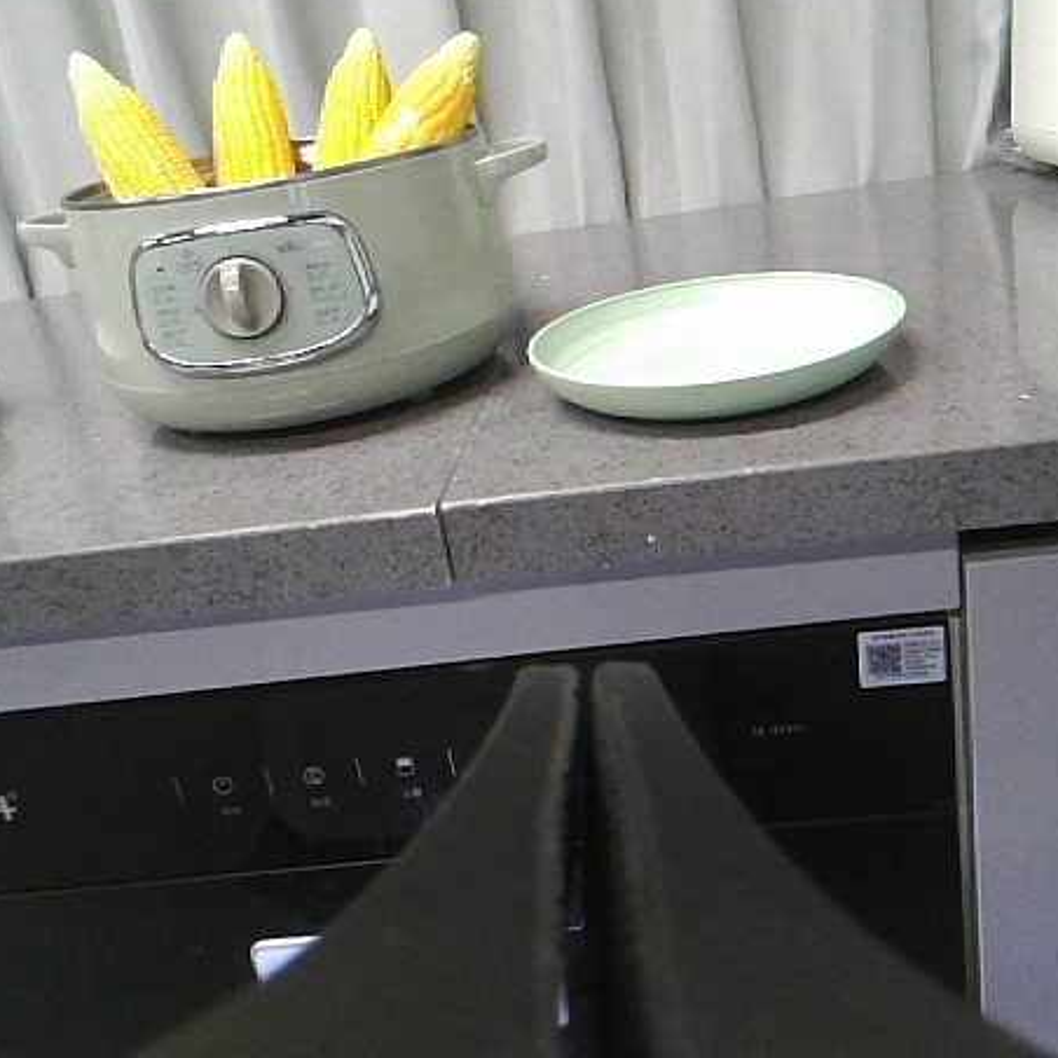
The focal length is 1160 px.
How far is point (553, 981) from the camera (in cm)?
6.6
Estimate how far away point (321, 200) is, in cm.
57.5
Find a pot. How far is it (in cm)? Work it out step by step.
Location: (272, 284)
Edges: (280, 179), (316, 420)
Span in pixels = √((316 − 280)² + (420 − 179)²) = 244 px
Physical span ≈ 12.4 cm
Depth = focal length × physical span ÷ span in pixels = 1160 × 12.4 ÷ 244 = 59.0 cm
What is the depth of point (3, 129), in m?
1.13
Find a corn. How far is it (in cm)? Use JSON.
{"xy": [251, 127], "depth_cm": 72.9}
